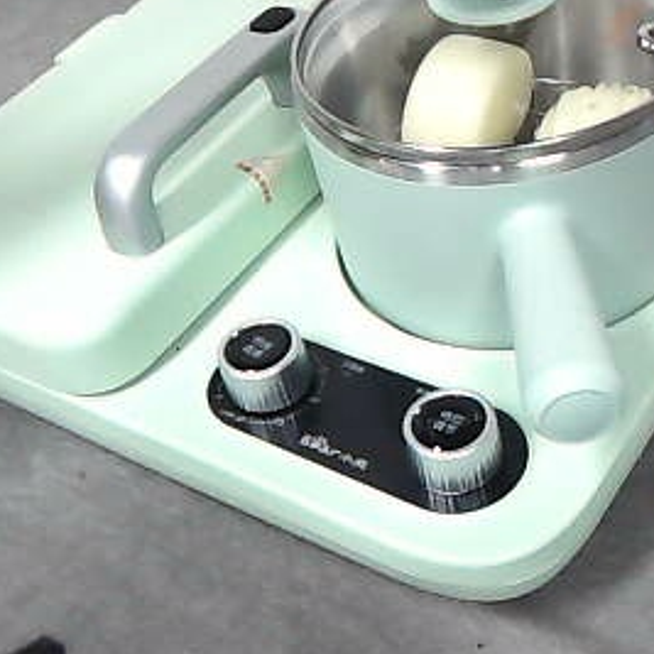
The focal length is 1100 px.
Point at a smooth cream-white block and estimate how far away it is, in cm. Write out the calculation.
Position in the image: (469, 96)
Edge pixels: (410, 90), (530, 90)
Apparent span = 530 - 410 = 120 px
True span ≈ 4.7 cm
Depth = focal length · true span / apparent span = 1100 · 4.7 / 120 = 43.1 cm
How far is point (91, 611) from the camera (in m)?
0.442
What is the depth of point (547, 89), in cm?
43.5
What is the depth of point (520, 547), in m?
0.365
